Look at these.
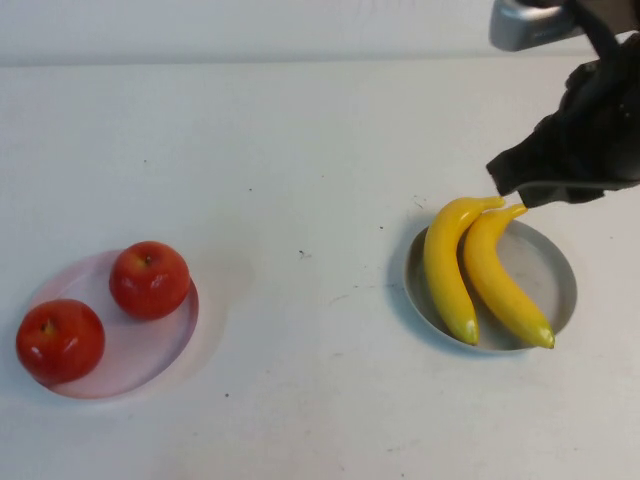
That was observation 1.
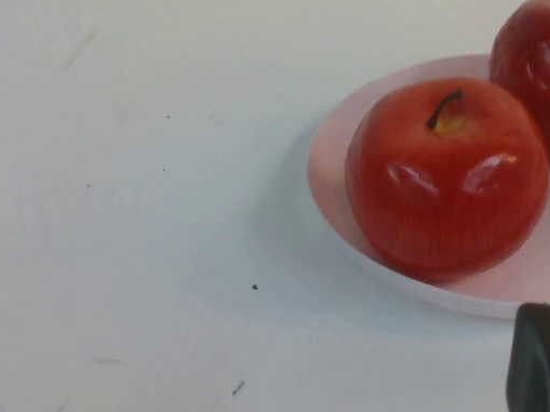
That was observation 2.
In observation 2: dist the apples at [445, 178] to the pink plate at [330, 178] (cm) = 11.0
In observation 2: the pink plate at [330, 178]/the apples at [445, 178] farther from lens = pink plate
